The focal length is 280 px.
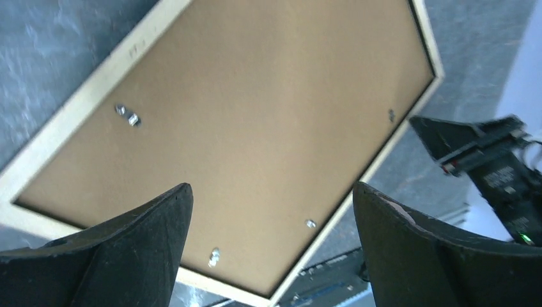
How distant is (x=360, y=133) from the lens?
0.382 meters

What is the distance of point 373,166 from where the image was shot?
1.370ft

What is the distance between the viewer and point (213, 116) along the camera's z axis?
0.871 feet

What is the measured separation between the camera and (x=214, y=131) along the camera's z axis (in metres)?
0.270

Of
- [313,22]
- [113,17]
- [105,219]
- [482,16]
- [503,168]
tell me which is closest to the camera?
[113,17]

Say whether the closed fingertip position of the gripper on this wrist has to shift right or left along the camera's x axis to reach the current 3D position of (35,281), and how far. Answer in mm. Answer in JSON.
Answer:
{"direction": "left", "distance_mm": 43}

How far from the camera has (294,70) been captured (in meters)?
0.295

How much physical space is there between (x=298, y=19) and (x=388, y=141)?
23.8 centimetres

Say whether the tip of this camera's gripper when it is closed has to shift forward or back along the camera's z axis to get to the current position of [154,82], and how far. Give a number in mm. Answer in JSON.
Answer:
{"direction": "forward", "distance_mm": 80}

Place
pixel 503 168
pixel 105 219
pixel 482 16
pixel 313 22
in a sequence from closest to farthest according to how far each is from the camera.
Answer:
pixel 105 219, pixel 313 22, pixel 503 168, pixel 482 16

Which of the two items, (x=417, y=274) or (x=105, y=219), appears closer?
(x=417, y=274)

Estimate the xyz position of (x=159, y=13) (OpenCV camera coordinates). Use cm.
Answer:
(-8.9, -10.8, 21.1)

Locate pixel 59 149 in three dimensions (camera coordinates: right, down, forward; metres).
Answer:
(-0.161, -0.004, 0.204)

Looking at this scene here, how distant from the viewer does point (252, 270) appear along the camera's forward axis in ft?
1.174

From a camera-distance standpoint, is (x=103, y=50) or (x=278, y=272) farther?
(x=278, y=272)

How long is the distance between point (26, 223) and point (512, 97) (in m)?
0.840

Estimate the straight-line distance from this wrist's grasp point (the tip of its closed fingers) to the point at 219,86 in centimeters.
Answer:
14.7

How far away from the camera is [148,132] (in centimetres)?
24.0

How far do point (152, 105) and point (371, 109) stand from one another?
279 mm

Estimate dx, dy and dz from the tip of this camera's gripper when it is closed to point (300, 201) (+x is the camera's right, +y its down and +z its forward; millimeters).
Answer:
(35, 43, 212)

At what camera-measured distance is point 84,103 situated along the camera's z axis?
7.99 inches

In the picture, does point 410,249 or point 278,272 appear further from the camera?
point 278,272

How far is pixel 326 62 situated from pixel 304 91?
41 millimetres

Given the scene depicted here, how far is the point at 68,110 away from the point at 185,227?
0.139 m

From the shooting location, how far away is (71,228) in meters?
0.221

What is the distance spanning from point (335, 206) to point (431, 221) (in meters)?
0.319

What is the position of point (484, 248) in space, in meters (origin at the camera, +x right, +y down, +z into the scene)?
(0.048, 0.022, 0.063)
